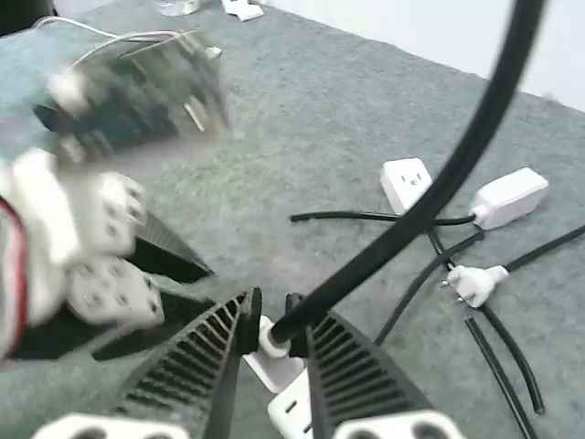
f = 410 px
> Could you estimate how far point column 483, row 285 is from the camera (centimetres)?
26.7
> How far is point column 45, row 59 located from point column 525, row 104 (centimetres)?
62.4
> i need the depth for point column 376, row 15
Measure in centimetres.
56.4
> Are the camera and point column 45, row 59 more than 30 cm apart? Return a boolean.
True
> Is it the case that point column 492, row 155 is closer to the camera than point column 498, row 337? Return a boolean.
False
> I need to know which of point column 525, row 104 and point column 34, row 45 is farther from the camera.
point column 34, row 45
